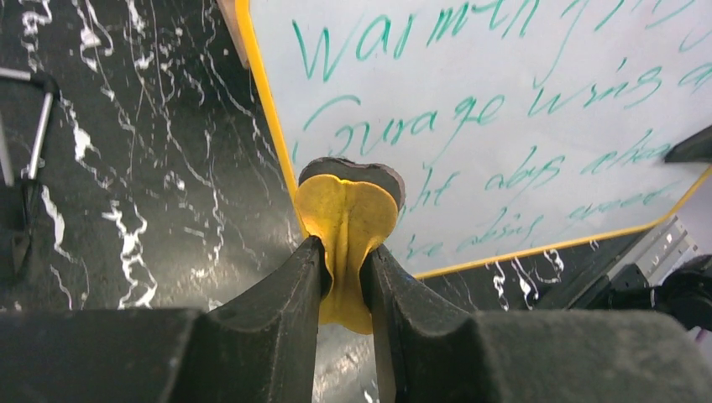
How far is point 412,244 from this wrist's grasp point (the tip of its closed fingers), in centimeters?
16.7

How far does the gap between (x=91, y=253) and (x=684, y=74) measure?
427mm

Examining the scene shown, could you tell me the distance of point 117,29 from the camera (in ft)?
1.136

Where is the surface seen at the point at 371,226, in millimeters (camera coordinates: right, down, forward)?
(7, 7, 120)

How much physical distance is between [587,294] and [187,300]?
1.625 feet

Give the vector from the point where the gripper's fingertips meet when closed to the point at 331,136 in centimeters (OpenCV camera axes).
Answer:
(-0.8, -5.8, 6.2)

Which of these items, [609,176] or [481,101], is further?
[609,176]

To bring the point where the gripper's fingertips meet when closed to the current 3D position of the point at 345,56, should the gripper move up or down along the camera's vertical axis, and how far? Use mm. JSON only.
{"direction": "up", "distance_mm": 91}

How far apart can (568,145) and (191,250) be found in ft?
0.991

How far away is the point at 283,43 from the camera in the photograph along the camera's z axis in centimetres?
16.9

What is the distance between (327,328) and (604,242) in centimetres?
46.3

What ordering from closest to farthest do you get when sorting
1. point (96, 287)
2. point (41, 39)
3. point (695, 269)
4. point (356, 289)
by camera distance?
point (356, 289) → point (96, 287) → point (41, 39) → point (695, 269)

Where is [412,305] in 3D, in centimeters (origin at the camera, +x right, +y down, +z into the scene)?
(1.4, 2.3, 8.3)

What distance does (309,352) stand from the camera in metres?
0.113

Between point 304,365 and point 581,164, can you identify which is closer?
point 304,365

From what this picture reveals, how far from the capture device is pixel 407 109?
0.681ft

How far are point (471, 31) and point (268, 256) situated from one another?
0.241 m

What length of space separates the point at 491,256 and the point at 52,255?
36.5cm

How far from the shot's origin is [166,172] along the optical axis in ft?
1.046

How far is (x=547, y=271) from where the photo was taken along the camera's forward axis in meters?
0.469

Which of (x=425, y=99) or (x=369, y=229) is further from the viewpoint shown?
(x=425, y=99)

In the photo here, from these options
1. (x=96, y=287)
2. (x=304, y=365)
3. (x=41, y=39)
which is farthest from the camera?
(x=41, y=39)

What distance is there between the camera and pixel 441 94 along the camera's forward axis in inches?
8.04

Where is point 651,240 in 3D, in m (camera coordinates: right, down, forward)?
(0.503, 0.059, 0.595)

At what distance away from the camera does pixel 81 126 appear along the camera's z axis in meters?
0.303

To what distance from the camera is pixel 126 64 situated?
33.8cm

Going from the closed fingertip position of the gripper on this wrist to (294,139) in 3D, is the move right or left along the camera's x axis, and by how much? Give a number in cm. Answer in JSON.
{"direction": "left", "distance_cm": 2.9}
